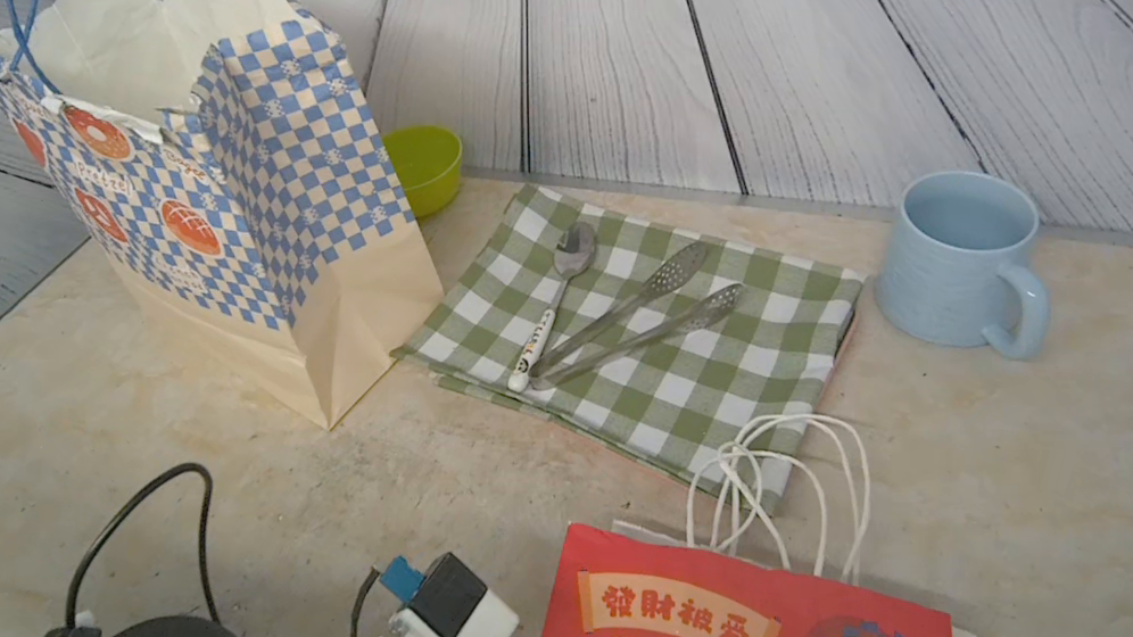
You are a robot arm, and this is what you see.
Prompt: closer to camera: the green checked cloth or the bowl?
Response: The green checked cloth is in front.

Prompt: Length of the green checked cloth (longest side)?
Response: 11.7 inches, roughly.

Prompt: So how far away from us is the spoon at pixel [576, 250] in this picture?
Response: Depth: 25.4 inches.

